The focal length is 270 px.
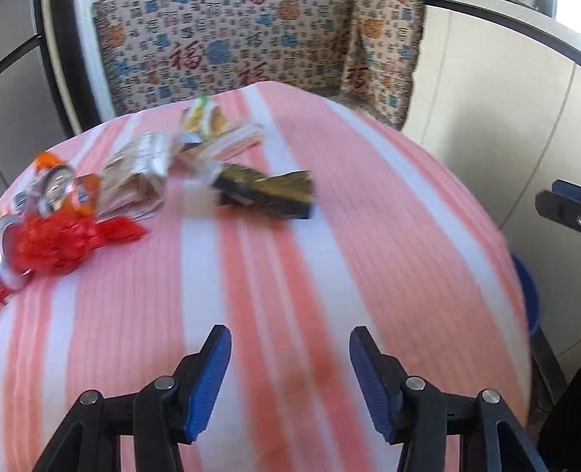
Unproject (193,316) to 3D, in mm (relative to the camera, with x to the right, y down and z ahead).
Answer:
(-53, 43, 136)

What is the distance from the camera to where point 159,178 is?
180mm

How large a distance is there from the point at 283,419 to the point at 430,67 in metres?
0.963

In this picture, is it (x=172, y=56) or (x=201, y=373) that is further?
(x=172, y=56)

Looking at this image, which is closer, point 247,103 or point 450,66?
point 247,103

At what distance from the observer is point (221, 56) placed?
0.799 meters

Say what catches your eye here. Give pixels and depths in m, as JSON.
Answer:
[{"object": "striped table", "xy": [382, 236], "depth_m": 0.178}]

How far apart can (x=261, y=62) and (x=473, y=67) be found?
2.400 ft

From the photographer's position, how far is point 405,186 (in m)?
0.216

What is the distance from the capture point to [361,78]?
0.946 m

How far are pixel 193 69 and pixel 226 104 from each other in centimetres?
68.3

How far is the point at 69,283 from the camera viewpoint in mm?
145

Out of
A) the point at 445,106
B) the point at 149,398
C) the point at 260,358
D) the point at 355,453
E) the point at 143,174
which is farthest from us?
the point at 445,106

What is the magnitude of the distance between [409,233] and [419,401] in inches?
5.45

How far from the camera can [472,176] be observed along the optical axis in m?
0.652

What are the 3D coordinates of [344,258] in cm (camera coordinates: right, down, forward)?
(3.4, 1.4, 16.6)

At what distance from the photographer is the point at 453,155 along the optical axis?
0.708m

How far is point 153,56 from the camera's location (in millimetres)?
711
